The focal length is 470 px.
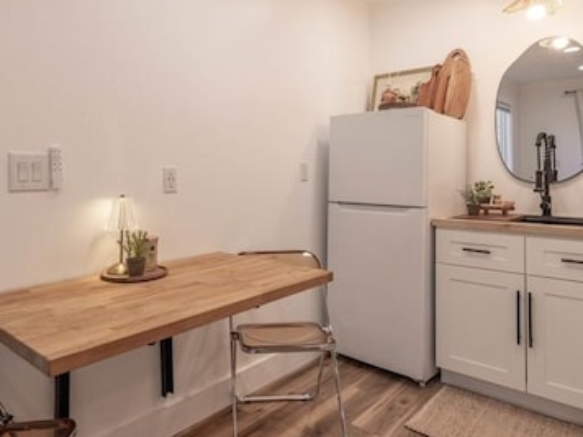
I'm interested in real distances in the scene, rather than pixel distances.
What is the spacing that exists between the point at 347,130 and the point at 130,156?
4.40ft

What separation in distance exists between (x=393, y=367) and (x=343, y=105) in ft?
5.18

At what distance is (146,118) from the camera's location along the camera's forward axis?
183cm

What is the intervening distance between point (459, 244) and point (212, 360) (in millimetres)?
1367

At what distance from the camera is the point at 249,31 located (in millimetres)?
2283

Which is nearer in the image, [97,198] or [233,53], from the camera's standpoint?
[97,198]

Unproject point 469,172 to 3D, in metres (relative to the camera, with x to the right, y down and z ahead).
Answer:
(1.06, -0.30, 2.97)

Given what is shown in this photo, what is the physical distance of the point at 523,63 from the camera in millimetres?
2752

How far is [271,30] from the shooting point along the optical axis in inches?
95.1

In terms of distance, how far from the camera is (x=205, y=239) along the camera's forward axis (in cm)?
215

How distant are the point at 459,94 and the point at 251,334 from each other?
1.86 m

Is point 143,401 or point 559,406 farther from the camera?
point 559,406

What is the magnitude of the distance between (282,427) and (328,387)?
47 cm

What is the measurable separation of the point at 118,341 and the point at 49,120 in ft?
2.89

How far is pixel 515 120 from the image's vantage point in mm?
2814

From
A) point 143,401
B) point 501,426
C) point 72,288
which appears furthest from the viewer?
point 501,426

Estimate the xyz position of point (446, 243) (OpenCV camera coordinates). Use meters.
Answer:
(0.78, 0.11, 2.55)

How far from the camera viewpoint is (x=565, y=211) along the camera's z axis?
8.96 feet

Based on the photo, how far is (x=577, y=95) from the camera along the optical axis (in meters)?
2.63

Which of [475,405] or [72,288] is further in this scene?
[475,405]

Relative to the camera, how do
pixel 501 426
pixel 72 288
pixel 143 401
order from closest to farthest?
pixel 72 288 < pixel 143 401 < pixel 501 426

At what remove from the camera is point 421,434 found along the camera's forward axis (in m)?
2.19

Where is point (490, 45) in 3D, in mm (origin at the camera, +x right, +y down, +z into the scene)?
(1163, -1041, 2829)
